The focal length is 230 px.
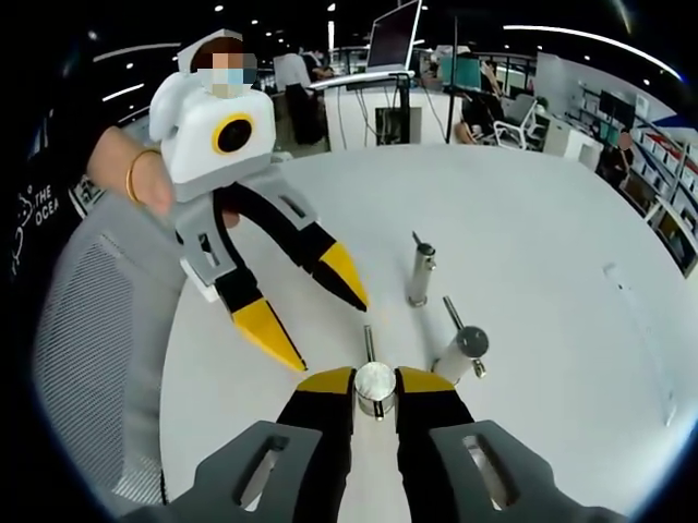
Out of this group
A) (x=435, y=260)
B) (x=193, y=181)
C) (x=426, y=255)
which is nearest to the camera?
(x=193, y=181)

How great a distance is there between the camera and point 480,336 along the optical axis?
4.25 inches

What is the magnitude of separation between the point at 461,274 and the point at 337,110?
74.74 inches

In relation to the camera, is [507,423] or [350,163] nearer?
[507,423]

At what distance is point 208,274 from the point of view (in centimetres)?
10.8

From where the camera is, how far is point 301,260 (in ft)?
0.501

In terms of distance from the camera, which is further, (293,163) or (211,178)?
(293,163)

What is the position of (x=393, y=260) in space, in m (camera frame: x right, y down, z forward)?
(0.031, -0.005, 0.237)

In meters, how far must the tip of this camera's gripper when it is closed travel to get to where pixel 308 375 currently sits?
0.063

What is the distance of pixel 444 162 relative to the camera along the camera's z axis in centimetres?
40.6

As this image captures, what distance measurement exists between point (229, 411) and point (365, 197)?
0.307 meters

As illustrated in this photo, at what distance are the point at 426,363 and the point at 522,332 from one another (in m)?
0.098

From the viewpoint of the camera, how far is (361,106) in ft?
5.042

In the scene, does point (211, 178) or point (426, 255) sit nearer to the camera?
point (211, 178)

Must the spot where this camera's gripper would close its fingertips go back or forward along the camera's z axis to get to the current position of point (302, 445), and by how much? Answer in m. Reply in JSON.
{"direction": "back", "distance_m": 0.078}

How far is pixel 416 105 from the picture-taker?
1546mm

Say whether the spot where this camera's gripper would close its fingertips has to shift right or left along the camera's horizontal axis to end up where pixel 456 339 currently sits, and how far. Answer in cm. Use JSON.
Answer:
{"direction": "right", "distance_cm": 4.5}

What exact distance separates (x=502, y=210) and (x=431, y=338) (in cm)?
23.7

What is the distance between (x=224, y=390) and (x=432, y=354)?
17.7cm

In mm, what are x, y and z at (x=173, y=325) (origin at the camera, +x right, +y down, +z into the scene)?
(-214, 67, 189)

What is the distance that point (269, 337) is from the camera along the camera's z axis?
0.366 ft

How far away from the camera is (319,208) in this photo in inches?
12.26

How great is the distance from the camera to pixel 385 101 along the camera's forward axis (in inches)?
59.56

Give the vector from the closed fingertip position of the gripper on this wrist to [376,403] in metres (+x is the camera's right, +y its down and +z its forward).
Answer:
(0.002, 0.002, -0.032)

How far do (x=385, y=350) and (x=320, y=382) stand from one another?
92 millimetres

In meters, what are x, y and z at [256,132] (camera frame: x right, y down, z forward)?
(-0.062, -0.078, 0.109)

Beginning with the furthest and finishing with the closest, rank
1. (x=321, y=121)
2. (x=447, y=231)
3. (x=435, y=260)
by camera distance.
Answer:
1. (x=321, y=121)
2. (x=447, y=231)
3. (x=435, y=260)
